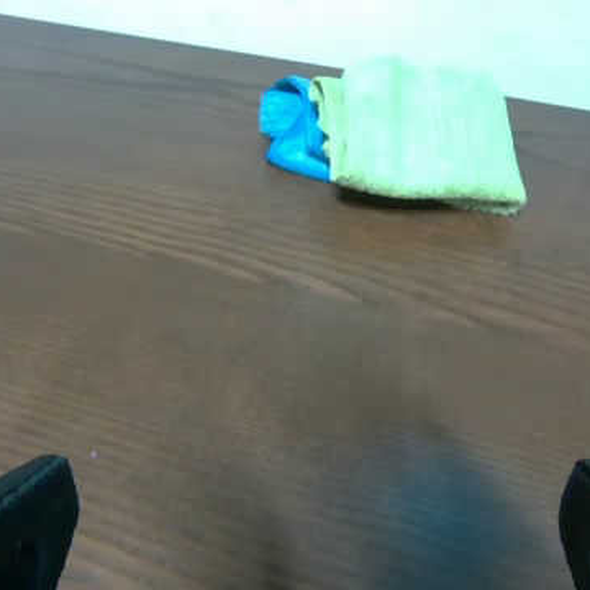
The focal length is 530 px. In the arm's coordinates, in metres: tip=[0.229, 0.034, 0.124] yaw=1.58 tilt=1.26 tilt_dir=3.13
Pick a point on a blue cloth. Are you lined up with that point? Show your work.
Blue cloth: pixel (289, 128)
Spot straight below the gripper: below the picture
Error right in the picture ≈ -0.013 m
Error up in the picture ≈ 0.352 m
Picture right, in the arm's axes = (cos(yaw), sin(yaw)) = (cos(1.58), sin(1.58)) = (-0.009, 1.000)
Picture up, in the arm's axes = (-sin(yaw), cos(yaw)) = (-1.000, -0.009)
Move = error right × picture right + error up × picture up = -0.013 × (-0.009, 1.000) + 0.352 × (-1.000, -0.009) = (-0.352, -0.016) m
Goal = tip + move = (0.229, 0.034) + (-0.352, -0.016) = (-0.123, 0.018) m
Length of the move = √((-0.352)² + (-0.016)²) = 0.352 m
Lined up (within 0.02 m)? 0.352 ≥ 0.02, so no
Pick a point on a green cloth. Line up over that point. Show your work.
Green cloth: pixel (413, 122)
Spot straight below the gripper: below the picture
Error right in the picture ≈ 0.076 m
Error up in the picture ≈ 0.316 m
Picture right, in the arm's axes = (cos(yaw), sin(yaw)) = (cos(1.58), sin(1.58)) = (-0.009, 1.000)
Picture up, in the arm's axes = (-sin(yaw), cos(yaw)) = (-1.000, -0.009)
Move = error right × picture right + error up × picture up = 0.076 × (-0.009, 1.000) + 0.316 × (-1.000, -0.009) = (-0.317, 0.073) m
Goal = tip + move = (0.229, 0.034) + (-0.317, 0.073) = (-0.088, 0.107) m
Length of the move = √((-0.317)² + 0.073²) = 0.325 m
Already lined up (within 0.02 m)? 0.325 ≥ 0.02, so no
